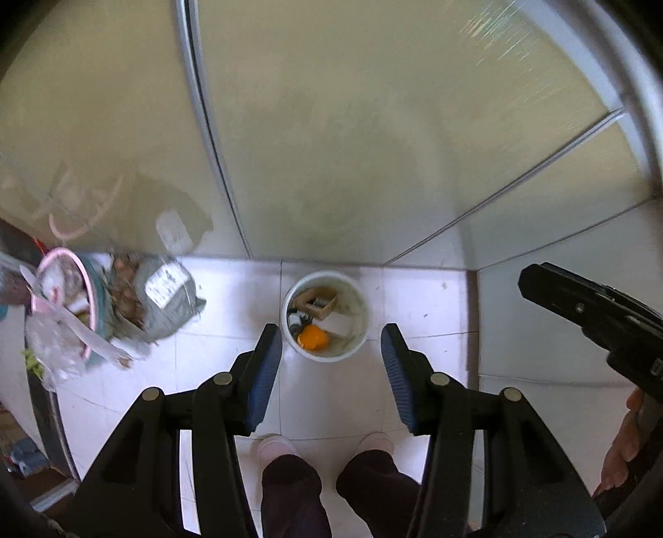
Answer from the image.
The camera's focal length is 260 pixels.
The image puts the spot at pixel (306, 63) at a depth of 12.1 centimetres.
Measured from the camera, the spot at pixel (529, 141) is 16.4 centimetres away.
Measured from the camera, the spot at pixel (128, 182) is 22.6 centimetres away.
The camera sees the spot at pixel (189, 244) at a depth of 47.5 centimetres.
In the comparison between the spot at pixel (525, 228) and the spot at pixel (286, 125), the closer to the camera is the spot at pixel (286, 125).
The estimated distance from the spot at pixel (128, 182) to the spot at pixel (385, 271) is 62.7 centimetres.
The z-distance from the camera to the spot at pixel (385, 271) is 69.5 centimetres.
